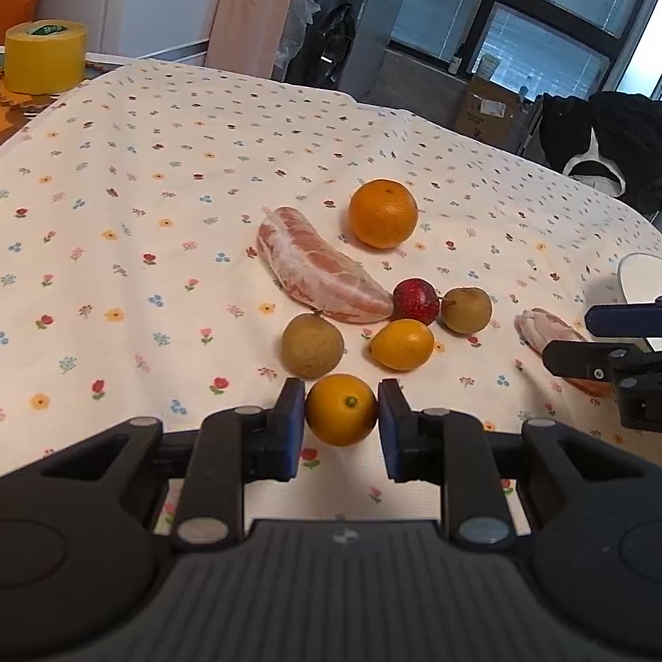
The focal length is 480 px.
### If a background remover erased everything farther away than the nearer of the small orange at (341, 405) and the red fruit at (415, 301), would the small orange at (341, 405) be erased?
no

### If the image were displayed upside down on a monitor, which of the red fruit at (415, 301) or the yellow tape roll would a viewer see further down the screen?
the yellow tape roll

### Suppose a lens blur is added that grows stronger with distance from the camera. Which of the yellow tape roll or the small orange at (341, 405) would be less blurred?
the small orange

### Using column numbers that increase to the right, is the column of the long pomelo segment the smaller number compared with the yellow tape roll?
no

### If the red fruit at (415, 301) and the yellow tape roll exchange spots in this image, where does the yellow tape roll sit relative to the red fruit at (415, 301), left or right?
right

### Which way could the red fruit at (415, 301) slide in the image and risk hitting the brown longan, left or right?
left

